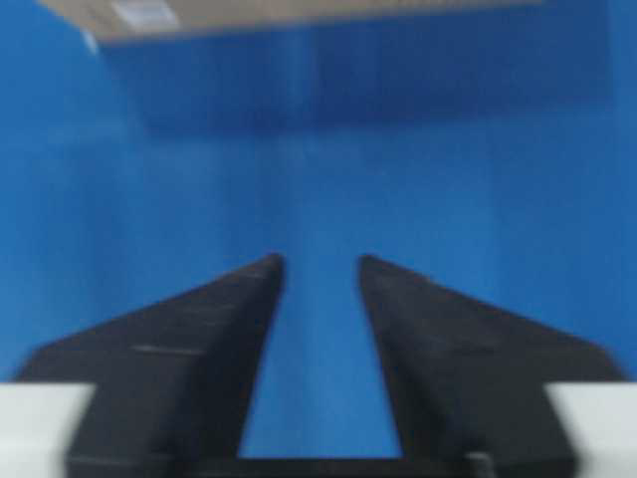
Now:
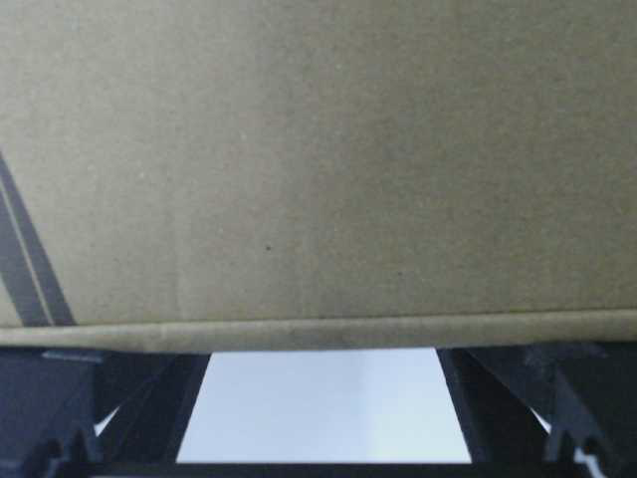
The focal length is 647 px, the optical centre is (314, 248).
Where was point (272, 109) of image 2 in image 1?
out of view
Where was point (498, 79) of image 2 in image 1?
out of view
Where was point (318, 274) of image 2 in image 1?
out of view
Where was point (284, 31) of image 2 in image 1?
out of view
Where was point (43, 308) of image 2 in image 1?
out of view
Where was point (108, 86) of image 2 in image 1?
out of view
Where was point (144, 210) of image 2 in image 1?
out of view
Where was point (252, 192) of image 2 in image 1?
out of view
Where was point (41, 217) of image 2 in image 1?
out of view
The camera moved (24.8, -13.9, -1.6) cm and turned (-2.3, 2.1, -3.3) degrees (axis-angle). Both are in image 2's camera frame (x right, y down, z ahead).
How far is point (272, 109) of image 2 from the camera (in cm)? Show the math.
Match in image 1: out of view, so can't triangulate
Depth ≈ 8.5 cm
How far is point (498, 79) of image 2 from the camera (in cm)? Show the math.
Match in image 1: out of view, so can't triangulate
Depth ≈ 8.3 cm
